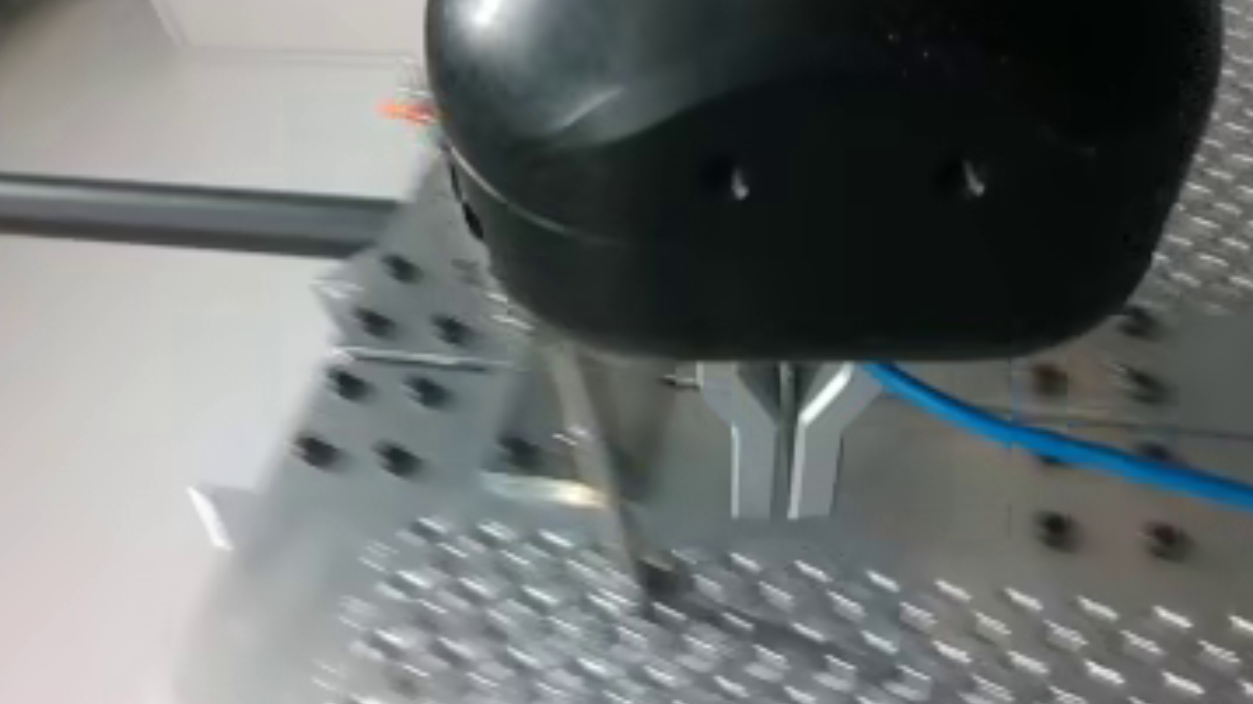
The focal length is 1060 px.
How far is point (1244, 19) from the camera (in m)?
0.483
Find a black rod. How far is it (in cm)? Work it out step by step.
Pixel: (22, 204)
Edges: (169, 244), (173, 188)
Apparent size = √((173 − 169)² + (244 − 188)²) = 56 px
Actual size ≈ 2.6 cm
Depth = focal length × actual size ÷ apparent size = 1060 × 2.6 ÷ 56 = 49.2 cm
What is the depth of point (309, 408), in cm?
37.4
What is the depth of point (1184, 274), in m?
0.384
